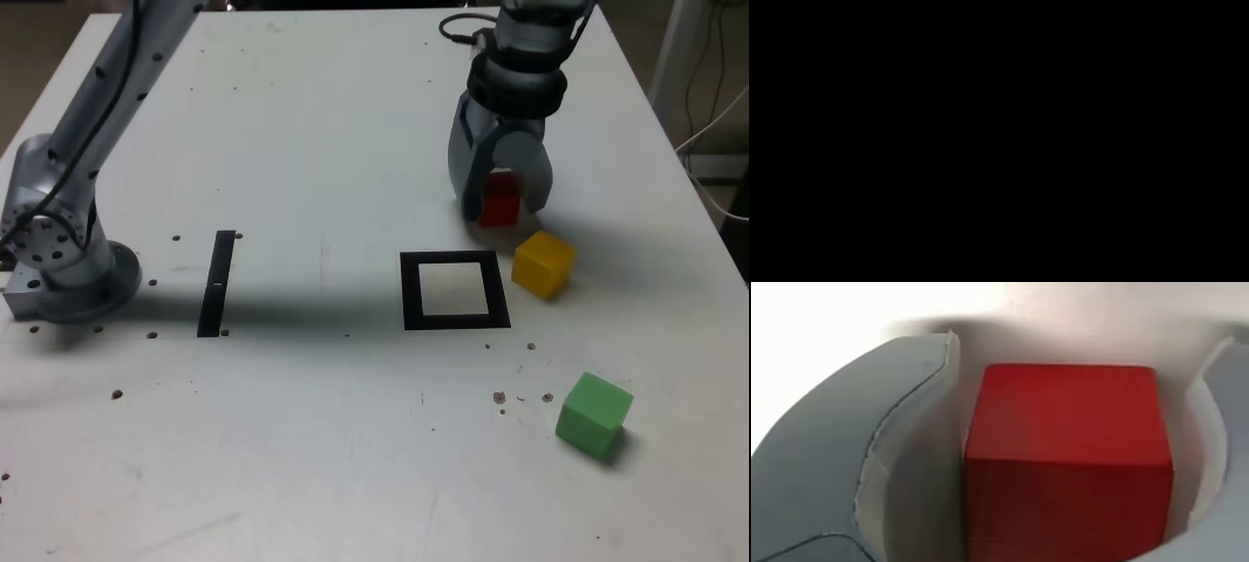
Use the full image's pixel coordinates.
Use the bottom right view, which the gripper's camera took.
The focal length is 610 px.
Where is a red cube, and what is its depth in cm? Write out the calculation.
Pixel: (1066, 464)
Opposite edges: (965, 472), (1172, 472)
Apparent size = 1172 - 965 = 207 px
Real size ~ 3.9 cm
Depth = focal length * real size / apparent size = 610 * 3.9 / 207 = 11.5 cm
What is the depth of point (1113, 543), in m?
0.12
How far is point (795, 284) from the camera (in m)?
0.15
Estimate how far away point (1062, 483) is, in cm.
11.5
